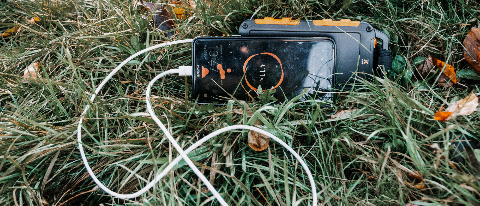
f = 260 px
> Which is more close to camera, the smartphone at (262, 67) or the yellow leaf at (258, 140)?
the yellow leaf
> I'd like the distance from the camera to pixel (58, 132). In centimetres, please.
27.8cm
> The dead leaf at (434, 69) is how far from the smartphone at (262, 67)? In centimetres, please.
19.3cm
> What distance is the dead leaf at (434, 69) from the camera at? In centimetres, please.
29.6cm
> The yellow leaf at (258, 140) to pixel (246, 168), how far? In centimetres, please.
3.0cm
